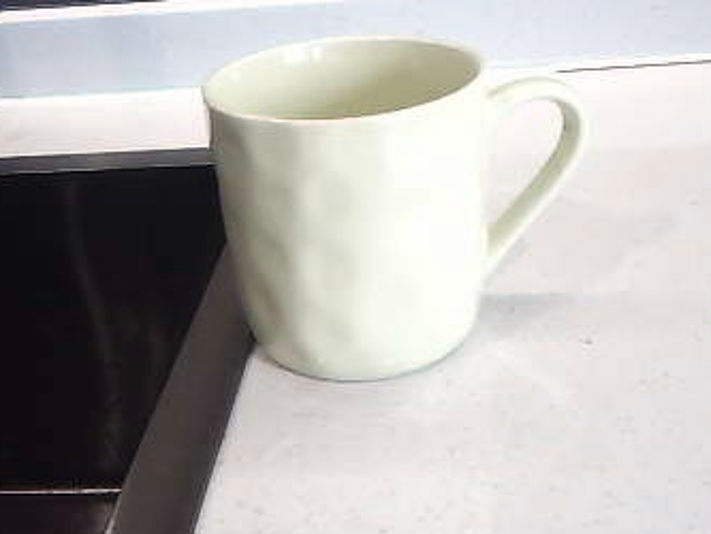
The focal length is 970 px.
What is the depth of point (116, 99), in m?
0.607
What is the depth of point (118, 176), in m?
0.492
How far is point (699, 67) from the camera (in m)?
0.546
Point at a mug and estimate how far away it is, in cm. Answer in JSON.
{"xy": [349, 139], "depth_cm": 27.0}
